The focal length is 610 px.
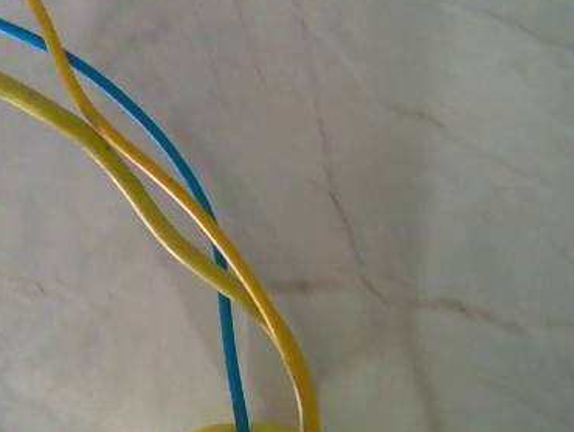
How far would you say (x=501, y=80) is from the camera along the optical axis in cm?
9.1

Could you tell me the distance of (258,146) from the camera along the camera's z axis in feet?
0.32

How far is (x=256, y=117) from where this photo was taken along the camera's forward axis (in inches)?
3.84

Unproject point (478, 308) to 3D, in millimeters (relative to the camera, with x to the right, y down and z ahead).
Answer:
(28, 14, 92)

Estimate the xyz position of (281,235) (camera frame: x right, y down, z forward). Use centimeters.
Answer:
(-0.1, 0.3, 9.7)

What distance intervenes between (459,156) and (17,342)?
8.2 cm

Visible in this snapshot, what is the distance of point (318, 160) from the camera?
0.314 feet

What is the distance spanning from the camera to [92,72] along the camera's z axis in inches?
4.02

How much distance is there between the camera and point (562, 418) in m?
0.09

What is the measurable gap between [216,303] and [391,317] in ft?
0.09

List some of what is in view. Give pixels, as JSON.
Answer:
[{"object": "blue cable", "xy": [230, 351]}]

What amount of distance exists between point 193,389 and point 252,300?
0.02m

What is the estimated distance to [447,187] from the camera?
0.09m

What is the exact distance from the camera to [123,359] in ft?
0.34

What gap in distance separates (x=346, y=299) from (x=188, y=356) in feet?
0.09
